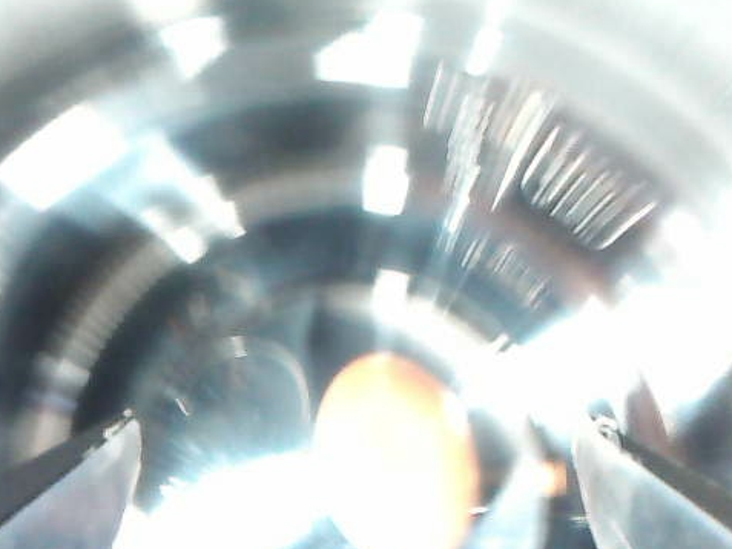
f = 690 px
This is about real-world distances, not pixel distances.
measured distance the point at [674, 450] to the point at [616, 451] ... 9 cm
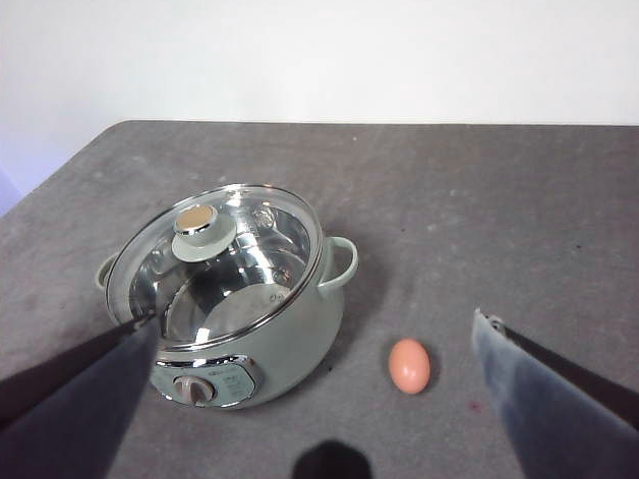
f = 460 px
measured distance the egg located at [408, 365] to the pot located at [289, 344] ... 12 cm
